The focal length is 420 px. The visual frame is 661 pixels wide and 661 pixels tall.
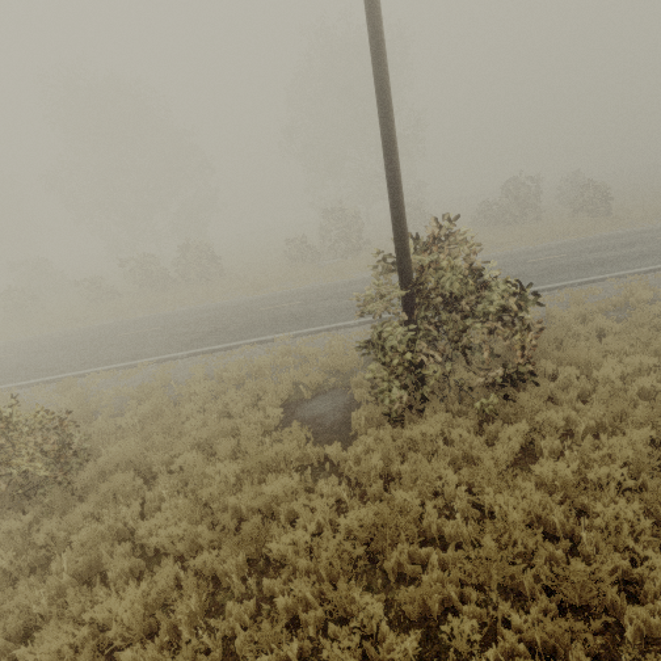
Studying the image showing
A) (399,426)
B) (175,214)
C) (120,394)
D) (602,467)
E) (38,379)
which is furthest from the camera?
(175,214)

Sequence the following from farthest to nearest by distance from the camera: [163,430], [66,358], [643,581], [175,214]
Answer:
[175,214] > [66,358] > [163,430] > [643,581]

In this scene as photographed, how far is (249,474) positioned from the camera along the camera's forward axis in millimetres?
7457

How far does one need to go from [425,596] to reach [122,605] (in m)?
3.48

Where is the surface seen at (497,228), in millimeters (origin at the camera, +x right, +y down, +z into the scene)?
(11172, -6746, 27165)

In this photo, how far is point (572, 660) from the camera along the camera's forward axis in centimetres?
364

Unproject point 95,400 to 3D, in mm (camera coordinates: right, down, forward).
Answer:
(-6205, 1873, 11662)

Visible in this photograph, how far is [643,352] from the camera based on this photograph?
338 inches

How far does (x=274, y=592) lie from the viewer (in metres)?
5.30

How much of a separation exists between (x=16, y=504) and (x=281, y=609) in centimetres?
596

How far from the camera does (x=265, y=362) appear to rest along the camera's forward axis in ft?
38.5

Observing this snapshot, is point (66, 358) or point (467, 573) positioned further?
point (66, 358)

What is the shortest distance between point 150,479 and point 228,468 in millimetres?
2212

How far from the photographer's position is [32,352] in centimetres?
1783

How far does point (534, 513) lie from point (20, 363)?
1806 cm

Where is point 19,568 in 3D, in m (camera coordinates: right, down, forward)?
(-4.52, 3.49, 6.48)

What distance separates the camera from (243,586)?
17.8 ft

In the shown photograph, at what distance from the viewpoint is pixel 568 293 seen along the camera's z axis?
13445 mm

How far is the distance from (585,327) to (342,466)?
7190mm

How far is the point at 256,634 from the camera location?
4.64 metres

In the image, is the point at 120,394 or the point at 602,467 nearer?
the point at 602,467

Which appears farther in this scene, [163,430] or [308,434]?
[163,430]
